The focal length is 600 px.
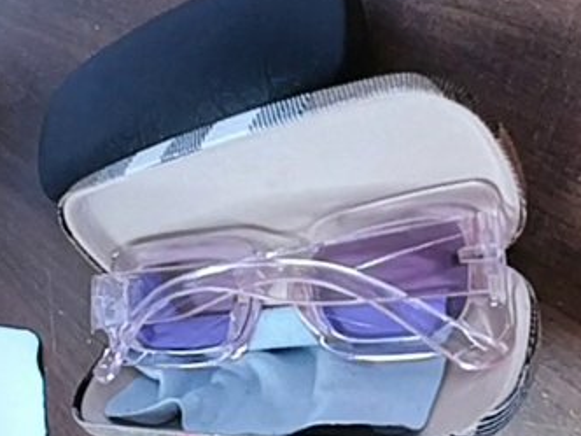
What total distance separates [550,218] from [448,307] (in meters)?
0.039

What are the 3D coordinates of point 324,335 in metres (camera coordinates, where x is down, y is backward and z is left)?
(0.034, -0.172, -0.010)

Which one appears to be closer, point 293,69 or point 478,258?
point 478,258

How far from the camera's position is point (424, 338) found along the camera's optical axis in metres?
0.152

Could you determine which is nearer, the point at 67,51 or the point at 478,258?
the point at 478,258

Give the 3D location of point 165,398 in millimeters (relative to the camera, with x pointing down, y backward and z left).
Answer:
(56, -179, 40)

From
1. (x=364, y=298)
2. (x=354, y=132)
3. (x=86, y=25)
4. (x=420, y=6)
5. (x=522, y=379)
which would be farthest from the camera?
(x=86, y=25)

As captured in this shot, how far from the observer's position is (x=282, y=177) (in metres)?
0.159

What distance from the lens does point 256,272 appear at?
7.17 inches

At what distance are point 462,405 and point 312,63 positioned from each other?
10.3 cm

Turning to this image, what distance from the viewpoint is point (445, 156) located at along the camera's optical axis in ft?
0.450

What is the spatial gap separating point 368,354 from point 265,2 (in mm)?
113

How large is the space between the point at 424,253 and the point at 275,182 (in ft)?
0.145

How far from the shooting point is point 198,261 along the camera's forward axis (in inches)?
7.54

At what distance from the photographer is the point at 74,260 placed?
0.278 m

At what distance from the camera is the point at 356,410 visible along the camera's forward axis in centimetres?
14.2

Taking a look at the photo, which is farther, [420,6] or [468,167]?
[420,6]

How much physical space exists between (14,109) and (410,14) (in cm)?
25.3

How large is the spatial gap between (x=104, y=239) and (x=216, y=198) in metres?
0.056

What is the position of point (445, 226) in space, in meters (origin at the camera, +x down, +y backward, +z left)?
(0.002, -0.150, -0.040)

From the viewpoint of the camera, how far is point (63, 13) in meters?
0.311

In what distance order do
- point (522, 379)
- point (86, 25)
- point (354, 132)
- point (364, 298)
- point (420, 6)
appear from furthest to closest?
point (86, 25), point (420, 6), point (364, 298), point (354, 132), point (522, 379)

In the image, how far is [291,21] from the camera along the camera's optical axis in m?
0.176
